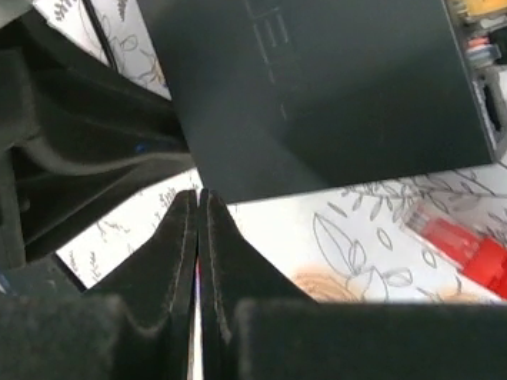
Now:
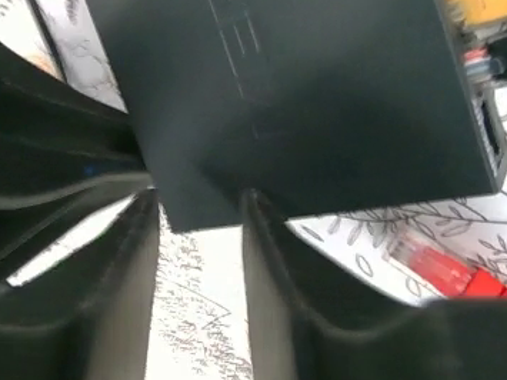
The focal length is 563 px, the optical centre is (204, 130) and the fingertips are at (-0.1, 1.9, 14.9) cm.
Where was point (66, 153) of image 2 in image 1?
[121, 132]
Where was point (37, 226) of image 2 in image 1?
[93, 196]
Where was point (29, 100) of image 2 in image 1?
[90, 86]
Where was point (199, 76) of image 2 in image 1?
[232, 64]
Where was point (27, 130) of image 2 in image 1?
[89, 111]
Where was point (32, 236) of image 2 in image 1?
[86, 208]
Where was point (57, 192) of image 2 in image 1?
[113, 164]
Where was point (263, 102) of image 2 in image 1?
[291, 86]
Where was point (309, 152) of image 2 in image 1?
[330, 130]
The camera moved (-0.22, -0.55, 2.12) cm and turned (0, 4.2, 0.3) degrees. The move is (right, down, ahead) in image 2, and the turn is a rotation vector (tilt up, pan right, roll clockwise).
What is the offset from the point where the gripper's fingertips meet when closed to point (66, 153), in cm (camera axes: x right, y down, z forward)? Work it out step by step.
Same point in image 1: (121, 132)
Lens distortion: small
Corrected for the turn = (121, 132) rotated by (0, -4.2, -0.3) degrees = (78, 133)
Parallax in y = 133 − 153 = -20 px
Pixels from centre = 133 − 130 = 3 px
Depth = (focal length × move down − pixels from centre × move ahead) / parallax = (563 × (-0.55) − 3 × 2.12) / (-20) = (-309.65 − 6.36) / (-20) = -316.01 / (-20) = 15.8 cm
Right of the camera = (x − centre x) × depth / focal length = (66 − 204) × 15.8 / 563 = -3.9 cm
Down from the camera = (y − centre y) × depth / focal length = (153 − 130) × 15.8 / 563 = 0.6 cm
Offset = (right, down, depth) − fingertips = (-3.9, 0.6, 15.8) − (-0.1, 1.9, 14.9) = (-3.8, -1.3, 0.9) cm
Would the fingertips close on that exact spot? no
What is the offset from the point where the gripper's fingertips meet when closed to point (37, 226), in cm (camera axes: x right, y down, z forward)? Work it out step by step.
Same point in image 1: (93, 196)
Lens distortion: small
Corrected for the turn = (93, 196) rotated by (0, -4.2, -0.3) degrees = (50, 198)
Parallax in y = 198 − 226 = -28 px
Pixels from centre = 198 − 130 = 68 px
Depth = (focal length × move down − pixels from centre × move ahead) / parallax = (563 × (-0.55) − 68 × 2.12) / (-28) = (-309.65 − 144.16) / (-28) = -453.81 / (-28) = 16.2 cm
Right of the camera = (x − centre x) × depth / focal length = (37 − 204) × 16.2 / 563 = -4.8 cm
Down from the camera = (y − centre y) × depth / focal length = (226 − 130) × 16.2 / 563 = 2.8 cm
Offset = (right, down, depth) − fingertips = (-4.8, 2.8, 16.2) − (-0.1, 1.9, 14.9) = (-4.7, 0.9, 1.3) cm
Would the fingertips close on that exact spot? maybe
